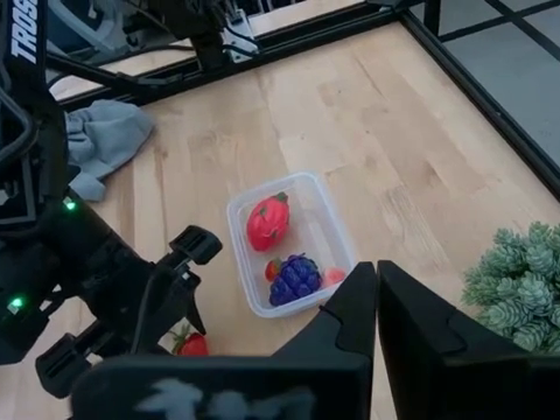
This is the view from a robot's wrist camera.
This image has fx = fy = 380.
Along the camera's viewing axis, the small strawberry @ 190,345 is 399 millimetres out.
Along the tool axis, the red fruit @ 266,223 sits beyond the tool tip by 324 millimetres.
In the end effector frame, the vertical misalignment between the approach axis and the small strawberry @ 190,345 is 218 millimetres down.
Horizontally, the red fruit @ 266,223 is offset from the gripper to the left.
